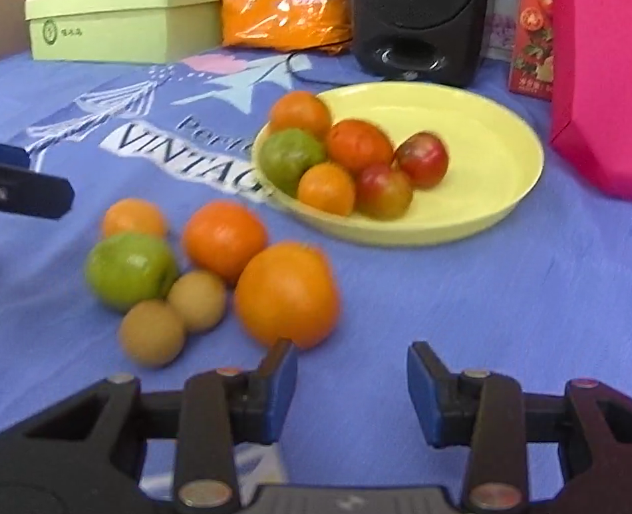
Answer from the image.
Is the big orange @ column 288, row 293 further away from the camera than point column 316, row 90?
no
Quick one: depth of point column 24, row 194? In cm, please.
17.9 cm
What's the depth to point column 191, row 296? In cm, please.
19.9 cm
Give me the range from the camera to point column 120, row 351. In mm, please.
197 mm
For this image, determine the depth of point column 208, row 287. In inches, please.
8.0 in
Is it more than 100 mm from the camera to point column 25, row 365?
yes
